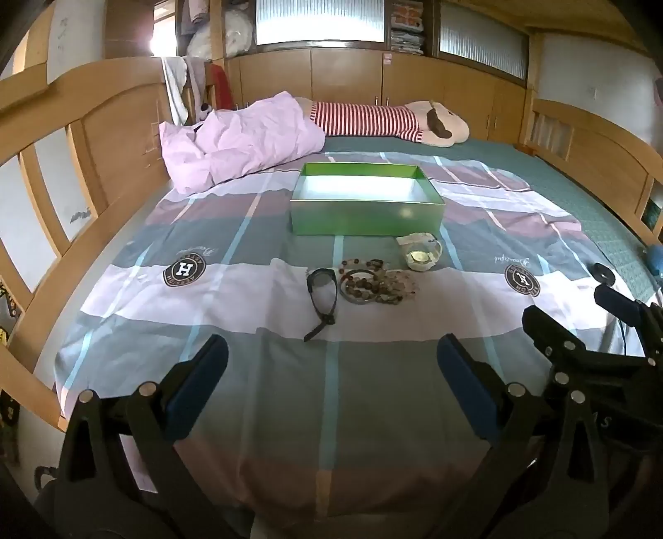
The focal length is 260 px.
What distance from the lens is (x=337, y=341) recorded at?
0.295 meters

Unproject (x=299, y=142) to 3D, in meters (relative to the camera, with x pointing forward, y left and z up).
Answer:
(0.762, 0.105, 0.393)

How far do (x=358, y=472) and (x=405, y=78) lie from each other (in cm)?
156.4

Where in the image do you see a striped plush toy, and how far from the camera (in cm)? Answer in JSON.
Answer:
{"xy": [385, 120], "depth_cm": 104.1}

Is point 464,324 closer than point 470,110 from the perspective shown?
Yes

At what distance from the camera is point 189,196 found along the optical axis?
616mm

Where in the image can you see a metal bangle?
(358,287)

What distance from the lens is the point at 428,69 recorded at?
1.043 meters

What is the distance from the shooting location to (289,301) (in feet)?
1.128

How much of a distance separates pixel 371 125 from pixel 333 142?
0.775 ft

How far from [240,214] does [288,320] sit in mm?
315

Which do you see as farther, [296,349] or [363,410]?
[296,349]

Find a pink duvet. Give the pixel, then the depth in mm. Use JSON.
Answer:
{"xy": [240, 140], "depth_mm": 668}

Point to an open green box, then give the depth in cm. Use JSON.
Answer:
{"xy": [364, 210], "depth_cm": 42.1}

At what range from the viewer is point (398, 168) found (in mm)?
564

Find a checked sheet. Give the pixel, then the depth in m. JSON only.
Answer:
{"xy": [289, 394], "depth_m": 0.243}

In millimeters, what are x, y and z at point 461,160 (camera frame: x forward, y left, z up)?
(822, -495, 391)

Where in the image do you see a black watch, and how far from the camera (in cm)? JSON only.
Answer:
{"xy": [321, 296], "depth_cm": 35.1}

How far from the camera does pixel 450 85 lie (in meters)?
1.098

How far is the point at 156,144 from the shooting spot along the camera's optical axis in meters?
0.577

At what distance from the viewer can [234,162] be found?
2.120 feet

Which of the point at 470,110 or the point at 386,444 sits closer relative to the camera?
the point at 386,444

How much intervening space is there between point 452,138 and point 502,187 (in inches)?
18.26
